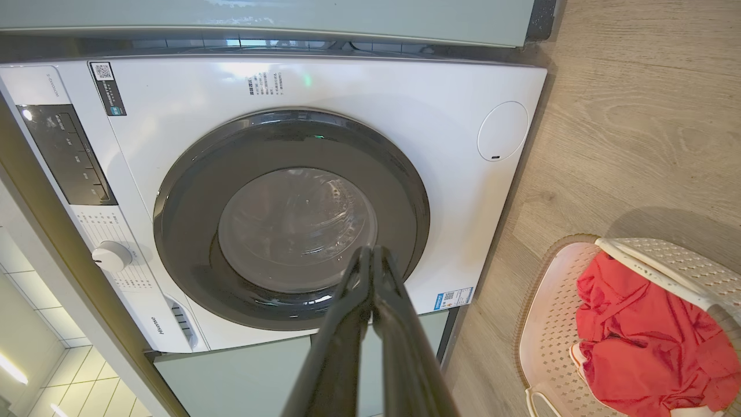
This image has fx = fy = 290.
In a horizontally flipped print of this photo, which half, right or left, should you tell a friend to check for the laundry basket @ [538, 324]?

Left.

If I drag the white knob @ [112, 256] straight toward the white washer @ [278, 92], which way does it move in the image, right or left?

Right.

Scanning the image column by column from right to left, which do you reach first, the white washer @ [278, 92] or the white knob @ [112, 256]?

The white washer.

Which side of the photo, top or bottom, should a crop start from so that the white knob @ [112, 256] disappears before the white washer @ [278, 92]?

Bottom.

